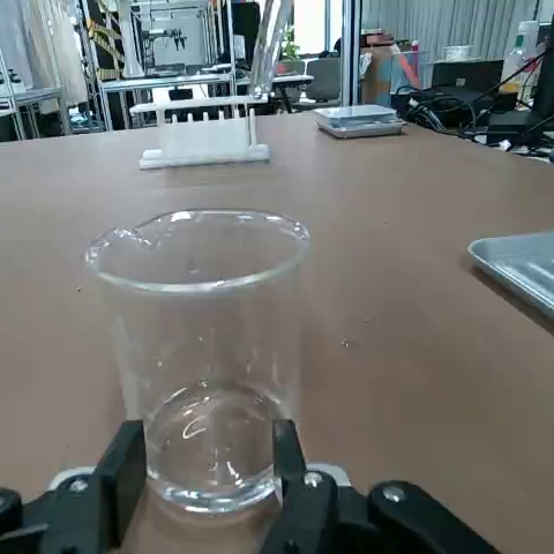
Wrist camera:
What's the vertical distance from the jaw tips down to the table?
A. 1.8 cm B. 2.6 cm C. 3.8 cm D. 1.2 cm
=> C
